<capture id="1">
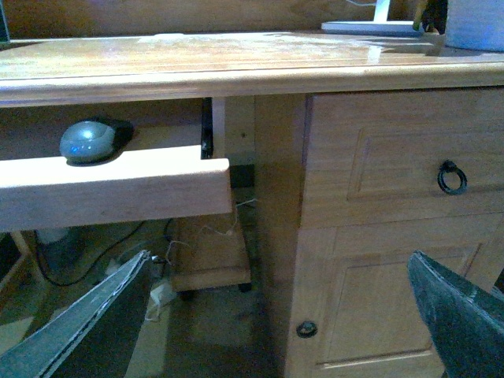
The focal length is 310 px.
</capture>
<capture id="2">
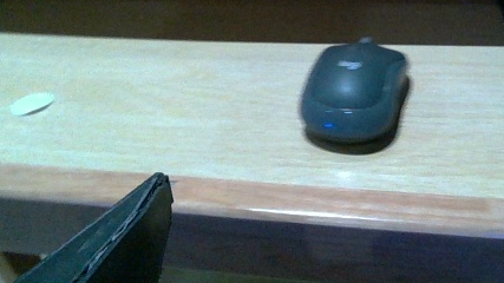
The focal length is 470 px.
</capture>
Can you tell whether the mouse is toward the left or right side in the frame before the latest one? Left.
